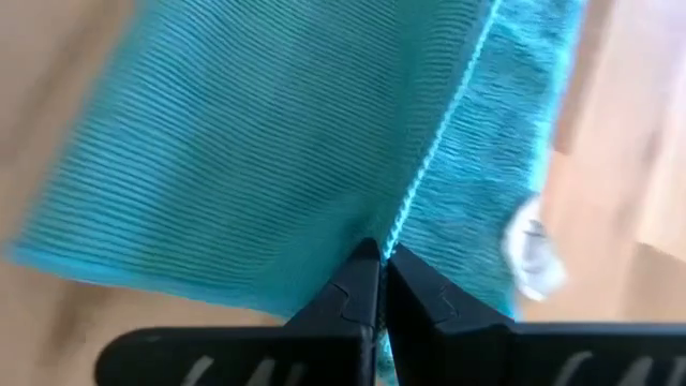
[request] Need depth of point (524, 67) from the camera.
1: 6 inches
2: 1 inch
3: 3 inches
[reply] 1
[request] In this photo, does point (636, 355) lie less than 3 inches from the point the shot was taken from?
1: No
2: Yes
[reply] 2
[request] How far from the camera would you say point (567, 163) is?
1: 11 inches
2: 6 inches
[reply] 2
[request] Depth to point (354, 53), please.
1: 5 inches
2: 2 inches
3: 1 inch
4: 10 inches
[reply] 1
